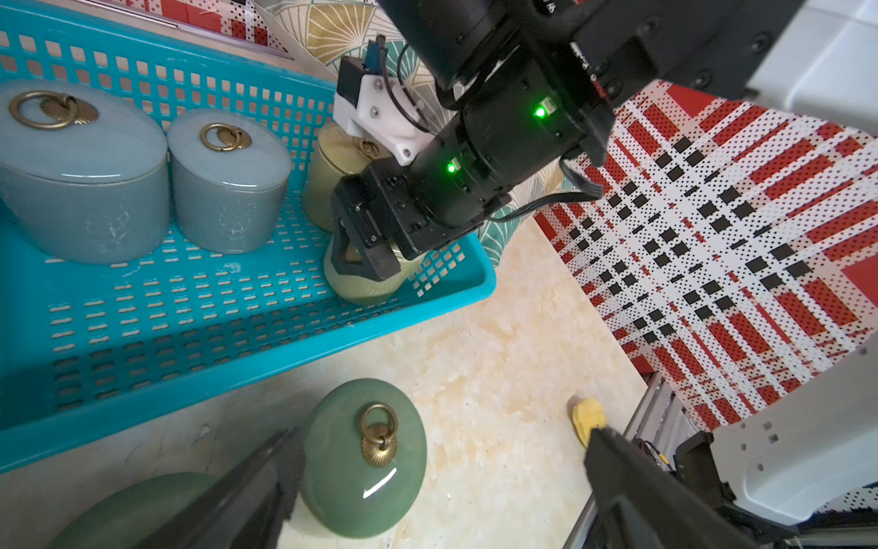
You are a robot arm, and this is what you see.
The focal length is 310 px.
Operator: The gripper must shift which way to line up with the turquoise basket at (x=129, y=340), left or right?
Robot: Hmm, left.
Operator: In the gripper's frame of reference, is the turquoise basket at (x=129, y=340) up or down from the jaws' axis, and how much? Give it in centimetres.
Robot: The gripper should go 4.9 cm down.
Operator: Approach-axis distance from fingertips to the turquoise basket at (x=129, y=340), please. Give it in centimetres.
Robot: Around 10.9 cm to go.
